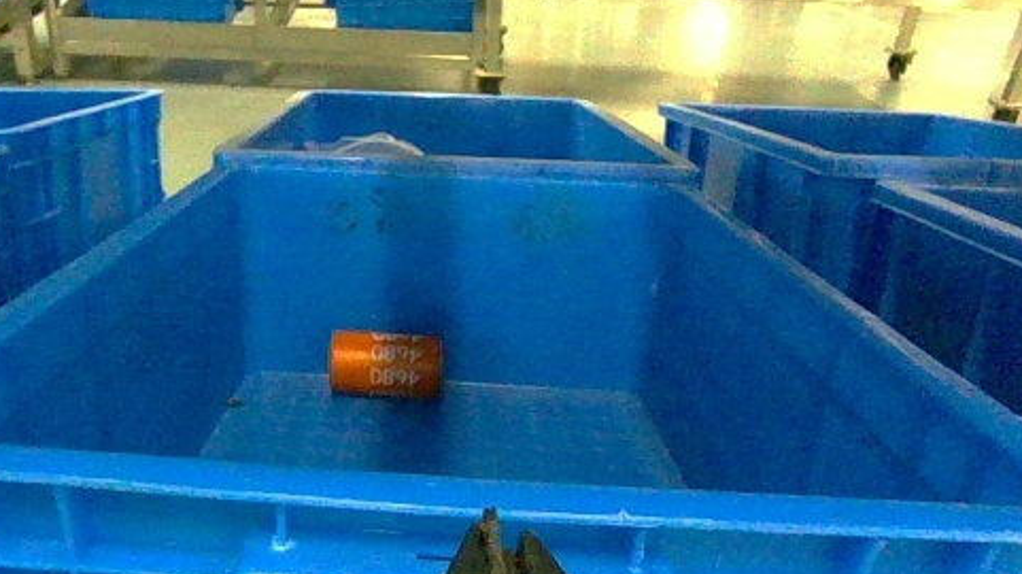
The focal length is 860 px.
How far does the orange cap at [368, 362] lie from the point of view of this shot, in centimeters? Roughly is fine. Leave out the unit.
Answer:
60
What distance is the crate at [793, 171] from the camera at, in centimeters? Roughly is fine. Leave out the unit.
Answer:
68
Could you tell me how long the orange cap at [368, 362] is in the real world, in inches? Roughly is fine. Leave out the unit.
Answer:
3
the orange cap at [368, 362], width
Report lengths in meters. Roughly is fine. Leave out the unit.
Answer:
0.04
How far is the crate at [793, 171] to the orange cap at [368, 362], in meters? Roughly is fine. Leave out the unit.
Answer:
0.38
